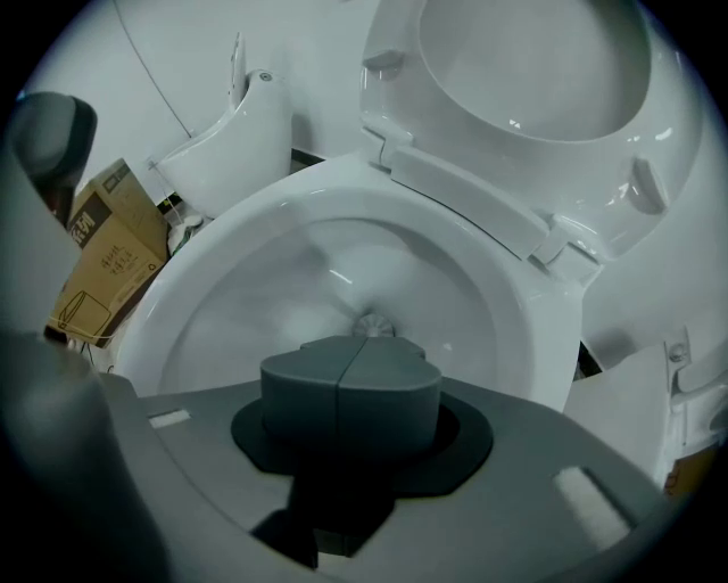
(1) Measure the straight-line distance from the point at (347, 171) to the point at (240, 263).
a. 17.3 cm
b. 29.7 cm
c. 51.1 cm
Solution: a
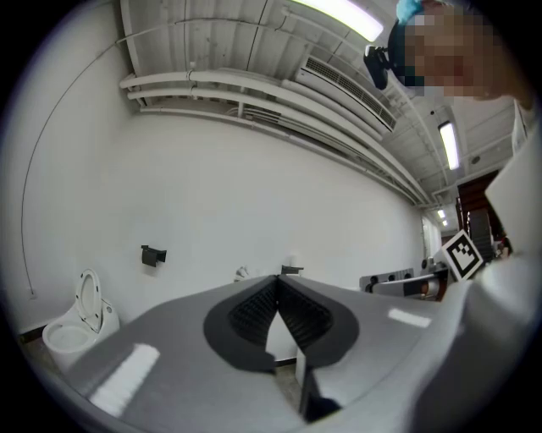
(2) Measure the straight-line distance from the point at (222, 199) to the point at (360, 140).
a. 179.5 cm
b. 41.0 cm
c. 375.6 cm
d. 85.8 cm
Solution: a
